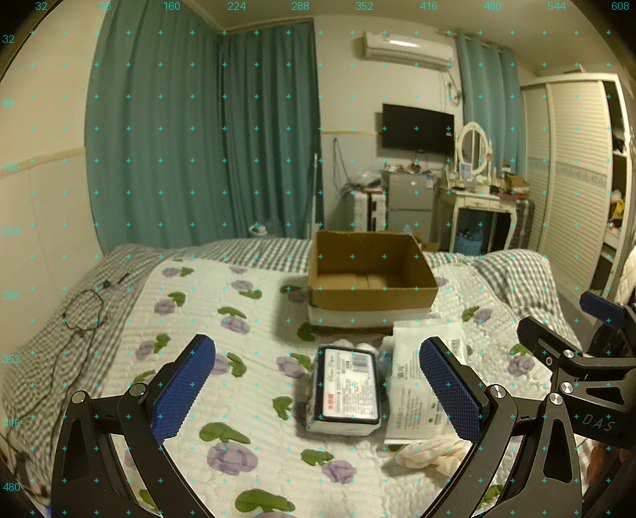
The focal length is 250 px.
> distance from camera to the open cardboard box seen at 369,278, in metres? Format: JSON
{"result_m": 0.55}
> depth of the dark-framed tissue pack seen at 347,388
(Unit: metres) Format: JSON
{"result_m": 0.27}
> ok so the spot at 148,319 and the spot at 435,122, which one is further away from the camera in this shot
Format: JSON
{"result": "spot at 435,122"}
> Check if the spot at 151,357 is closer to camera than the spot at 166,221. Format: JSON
{"result": true}
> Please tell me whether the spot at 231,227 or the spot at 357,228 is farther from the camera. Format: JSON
{"result": "spot at 231,227"}
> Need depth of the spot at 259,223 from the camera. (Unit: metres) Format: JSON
{"result_m": 2.27}
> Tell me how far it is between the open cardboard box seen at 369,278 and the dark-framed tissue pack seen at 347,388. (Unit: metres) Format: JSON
{"result_m": 0.32}
